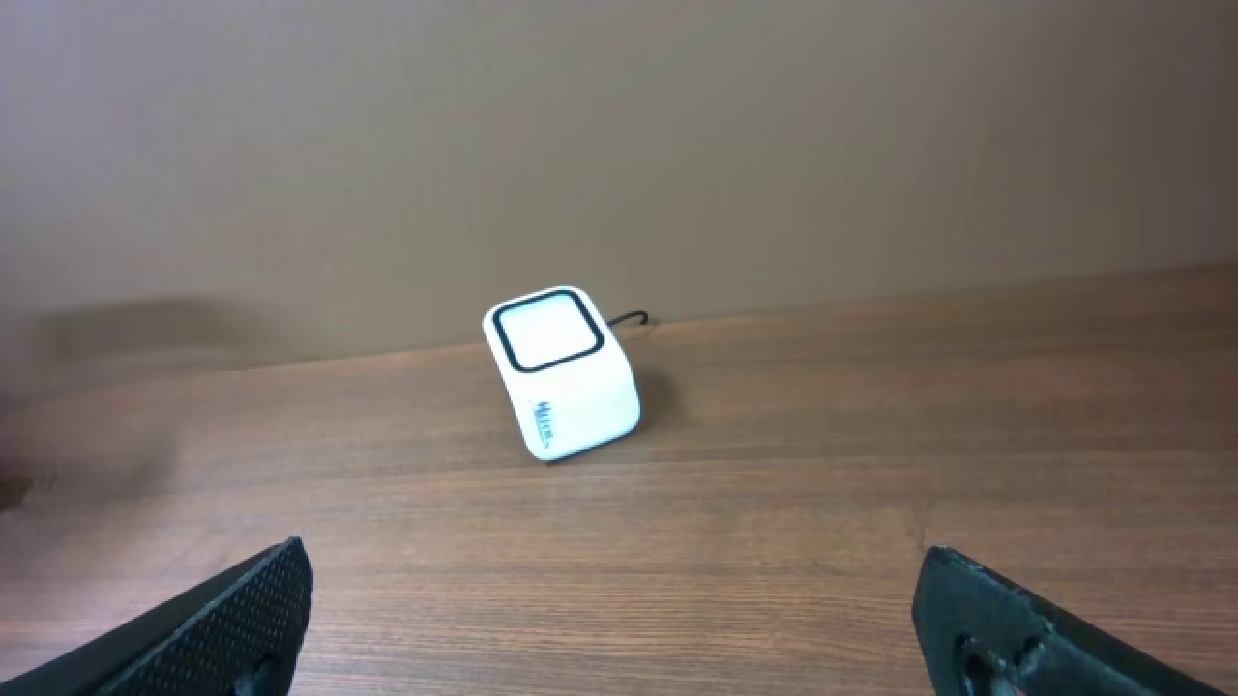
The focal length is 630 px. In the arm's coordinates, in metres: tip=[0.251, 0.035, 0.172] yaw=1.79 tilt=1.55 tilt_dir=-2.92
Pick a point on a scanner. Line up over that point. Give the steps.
Scanner: pixel (558, 374)
Where the gripper would land: below the picture
Offset right in the picture: about -0.065 m
Offset up in the picture: about 0.324 m
Picture right, in the arm's axes = (cos(yaw), sin(yaw)) = (cos(1.79), sin(1.79)) = (-0.217, 0.976)
Picture up, in the arm's axes = (-sin(yaw), cos(yaw)) = (-0.976, -0.217)
Move = offset right * picture right + offset up * picture up = -0.065 * (-0.217, 0.976) + 0.324 * (-0.976, -0.217) = (-0.302, -0.134) m
Target = tip + move = (0.251, 0.035) + (-0.302, -0.134) = (-0.051, -0.099) m
Length of the move = sqrt((-0.302)^2 + (-0.134)^2) = 0.330 m
Lined up before the move (within 0.02 m)? 0.330 >= 0.02, so no
